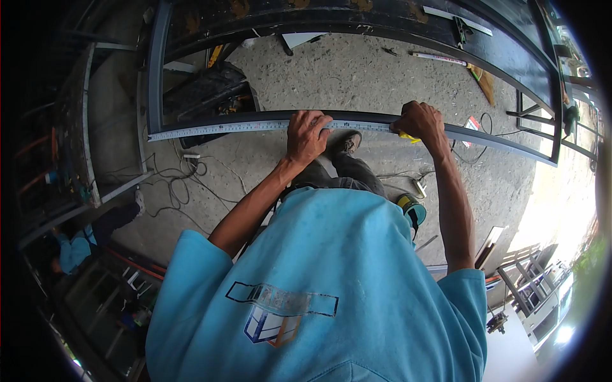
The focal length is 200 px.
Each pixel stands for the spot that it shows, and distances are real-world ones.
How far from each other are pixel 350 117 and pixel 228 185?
1.193 metres

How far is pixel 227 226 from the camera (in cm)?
32.3

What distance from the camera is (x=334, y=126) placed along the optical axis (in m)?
0.415

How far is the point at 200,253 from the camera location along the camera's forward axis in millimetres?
233

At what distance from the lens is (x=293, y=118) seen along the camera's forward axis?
0.390 m

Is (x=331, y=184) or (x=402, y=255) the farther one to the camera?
(x=331, y=184)

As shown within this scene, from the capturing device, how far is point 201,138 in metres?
1.123

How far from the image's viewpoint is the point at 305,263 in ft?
0.726

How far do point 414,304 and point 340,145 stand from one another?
1049 mm

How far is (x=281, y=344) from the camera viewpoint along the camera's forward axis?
5.07 inches

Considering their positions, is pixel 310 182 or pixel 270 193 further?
pixel 310 182

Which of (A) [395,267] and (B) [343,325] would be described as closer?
(B) [343,325]

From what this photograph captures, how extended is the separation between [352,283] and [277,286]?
0.270 ft

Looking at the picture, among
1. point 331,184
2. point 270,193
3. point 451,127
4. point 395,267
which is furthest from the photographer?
point 451,127

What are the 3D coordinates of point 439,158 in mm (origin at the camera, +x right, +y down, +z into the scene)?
(220, -51, 284)

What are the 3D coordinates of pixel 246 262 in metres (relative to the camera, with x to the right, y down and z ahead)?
(-0.085, 0.096, 0.228)

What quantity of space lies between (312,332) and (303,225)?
0.517ft

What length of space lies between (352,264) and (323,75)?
115.7 centimetres

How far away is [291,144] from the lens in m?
0.407

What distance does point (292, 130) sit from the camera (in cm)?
39.1

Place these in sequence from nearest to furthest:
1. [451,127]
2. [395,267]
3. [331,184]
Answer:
[395,267], [331,184], [451,127]

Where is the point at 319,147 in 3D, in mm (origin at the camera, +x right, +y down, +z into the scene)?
(15, -84, 403)

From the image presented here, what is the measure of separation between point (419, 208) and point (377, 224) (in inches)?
38.20
